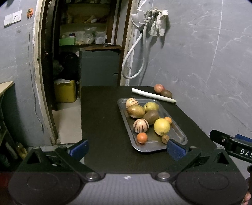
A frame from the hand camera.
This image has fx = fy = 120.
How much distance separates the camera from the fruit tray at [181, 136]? It's 0.394 metres away.
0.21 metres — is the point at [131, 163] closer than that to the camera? Nope
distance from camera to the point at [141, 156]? Maybe 0.317 metres.
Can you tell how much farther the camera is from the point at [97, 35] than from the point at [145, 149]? Around 1.517 metres deeper.
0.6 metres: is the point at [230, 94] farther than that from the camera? Nope
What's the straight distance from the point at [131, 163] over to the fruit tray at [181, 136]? ~0.215 metres
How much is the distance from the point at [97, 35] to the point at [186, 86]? approx 1.846 metres
